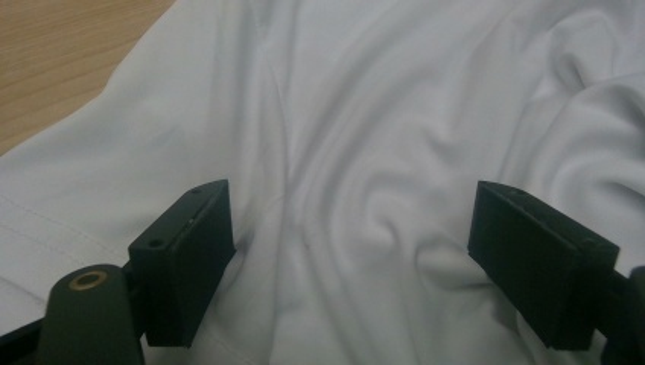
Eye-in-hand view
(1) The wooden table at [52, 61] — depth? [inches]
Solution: I'd say 5.3 in.
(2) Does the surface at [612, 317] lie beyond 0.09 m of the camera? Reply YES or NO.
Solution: NO
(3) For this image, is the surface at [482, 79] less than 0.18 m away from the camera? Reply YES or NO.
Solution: YES
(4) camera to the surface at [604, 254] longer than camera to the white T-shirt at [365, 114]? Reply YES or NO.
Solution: NO
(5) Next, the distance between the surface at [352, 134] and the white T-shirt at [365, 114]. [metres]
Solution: It comes to 0.010 m.
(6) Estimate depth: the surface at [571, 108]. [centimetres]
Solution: Its depth is about 11.6 cm.
